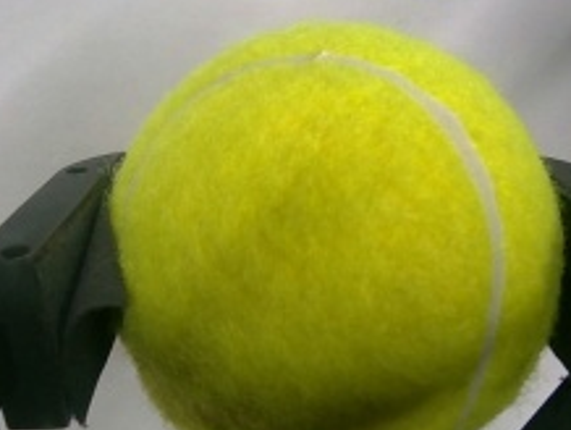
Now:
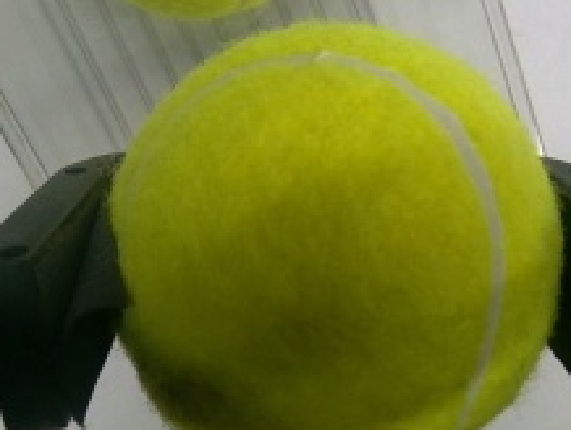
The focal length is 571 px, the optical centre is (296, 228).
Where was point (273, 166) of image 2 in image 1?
moved
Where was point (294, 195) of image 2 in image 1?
moved
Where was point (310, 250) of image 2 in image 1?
moved
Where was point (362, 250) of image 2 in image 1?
moved
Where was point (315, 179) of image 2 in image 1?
moved
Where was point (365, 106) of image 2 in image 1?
moved
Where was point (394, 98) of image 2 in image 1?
moved
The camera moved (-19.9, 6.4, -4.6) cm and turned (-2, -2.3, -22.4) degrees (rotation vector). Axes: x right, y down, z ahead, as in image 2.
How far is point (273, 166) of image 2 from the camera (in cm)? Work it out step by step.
In image 1: it moved, so can't triangulate
Estimated depth: about 5.9 cm
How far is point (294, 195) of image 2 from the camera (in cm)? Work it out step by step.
In image 1: it moved, so can't triangulate
Estimated depth: about 5.9 cm
